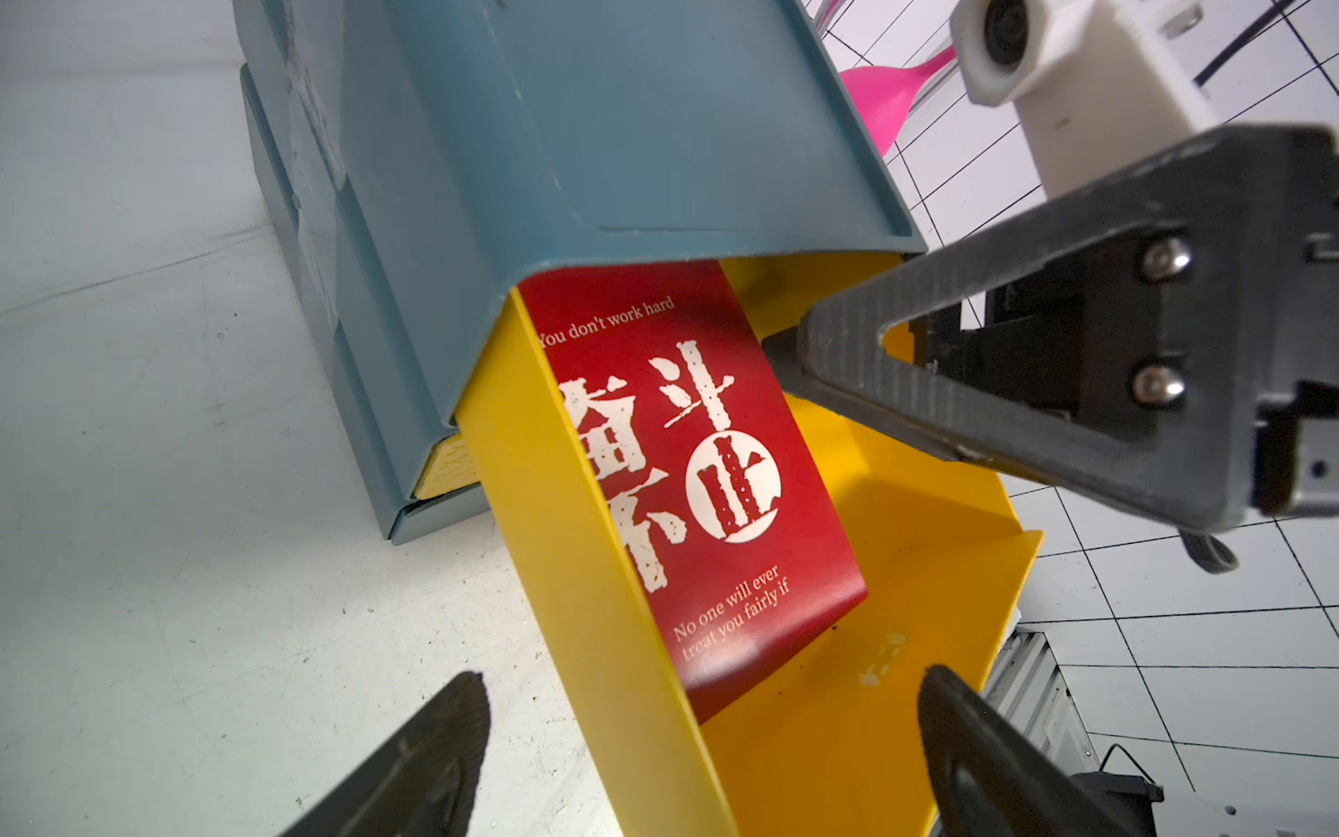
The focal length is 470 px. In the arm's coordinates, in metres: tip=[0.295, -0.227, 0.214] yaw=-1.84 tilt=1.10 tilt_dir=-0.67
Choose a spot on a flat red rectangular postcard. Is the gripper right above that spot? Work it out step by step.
Flat red rectangular postcard: pixel (695, 472)
Spot straight below the gripper: (452, 690)
Gap right in the picture ≈ 0.016 m
Gap up in the picture ≈ 0.053 m
Picture right, in the arm's axes = (cos(yaw), sin(yaw)) = (cos(-1.84), sin(-1.84)) = (-0.266, -0.964)
Picture up, in the arm's axes = (-sin(yaw), cos(yaw)) = (0.964, -0.266)
Move = gap right * picture right + gap up * picture up = 0.016 * (-0.266, -0.964) + 0.053 * (0.964, -0.266) = (0.047, -0.030) m
Target = tip + move = (0.295, -0.227) + (0.047, -0.030) = (0.342, -0.257) m
Length of the move = sqrt(0.047^2 + (-0.030)^2) = 0.056 m
Lined up (within 0.02 m)? 0.056 >= 0.02, so no
